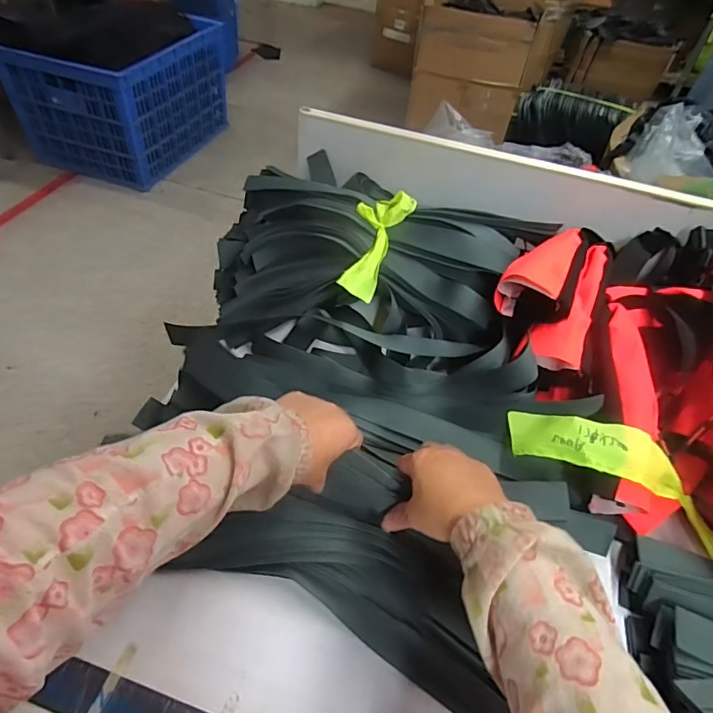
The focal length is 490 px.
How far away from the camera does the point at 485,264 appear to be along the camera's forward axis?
66.1cm

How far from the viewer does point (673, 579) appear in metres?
0.46

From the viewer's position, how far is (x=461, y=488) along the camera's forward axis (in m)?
0.39

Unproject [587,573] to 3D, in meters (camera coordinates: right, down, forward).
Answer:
(0.156, 0.146, 0.328)

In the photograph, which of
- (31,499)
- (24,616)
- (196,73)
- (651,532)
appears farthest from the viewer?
(196,73)

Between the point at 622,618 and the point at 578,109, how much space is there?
7.784 feet

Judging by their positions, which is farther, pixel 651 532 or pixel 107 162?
pixel 107 162

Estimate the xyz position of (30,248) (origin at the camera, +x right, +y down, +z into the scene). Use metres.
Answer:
(-1.165, -0.387, 1.737)

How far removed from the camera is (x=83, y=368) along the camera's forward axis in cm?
145.9

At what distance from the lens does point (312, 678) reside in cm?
43.3

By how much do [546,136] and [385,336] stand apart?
213.4 centimetres

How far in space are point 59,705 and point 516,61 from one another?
2370 mm

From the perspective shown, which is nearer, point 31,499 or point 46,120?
point 31,499

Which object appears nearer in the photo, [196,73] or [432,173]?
[432,173]

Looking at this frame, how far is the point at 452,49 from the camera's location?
6.812 feet

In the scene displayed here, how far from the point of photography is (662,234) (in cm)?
69.9

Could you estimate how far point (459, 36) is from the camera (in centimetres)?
203.2

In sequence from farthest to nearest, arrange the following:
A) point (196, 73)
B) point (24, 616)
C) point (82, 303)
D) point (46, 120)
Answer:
point (196, 73), point (46, 120), point (82, 303), point (24, 616)

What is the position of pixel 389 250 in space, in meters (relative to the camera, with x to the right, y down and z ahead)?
(0.045, -0.145, 0.669)

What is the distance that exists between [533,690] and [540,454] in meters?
0.28

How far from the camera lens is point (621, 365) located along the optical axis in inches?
20.57

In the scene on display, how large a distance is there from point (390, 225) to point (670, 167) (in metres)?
1.35

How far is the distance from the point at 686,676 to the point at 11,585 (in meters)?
0.50
